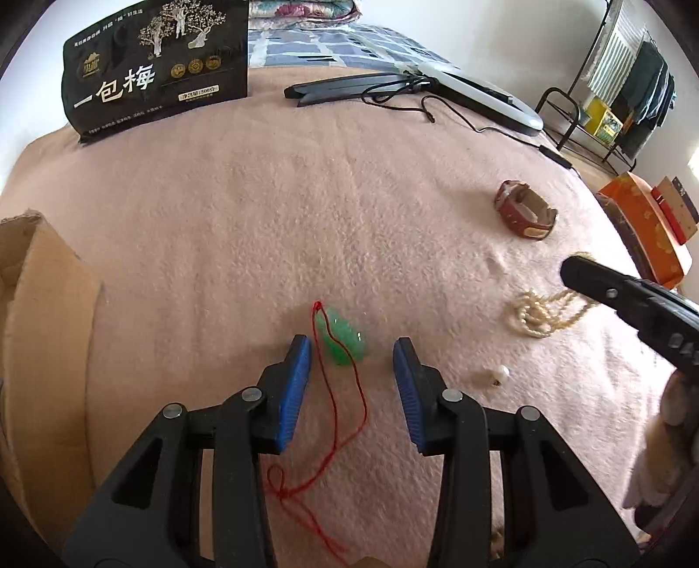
The estimated distance from pixel <420, 484> to the pink blanket at <350, 197> is 16.9 centimeters.
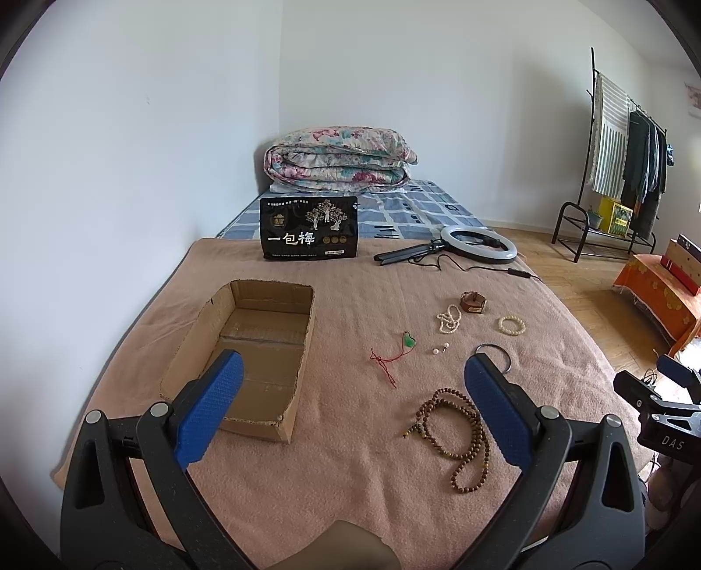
The estimated distance from pixel <173, 411> to pixel <136, 364> is 42.2 centimeters.
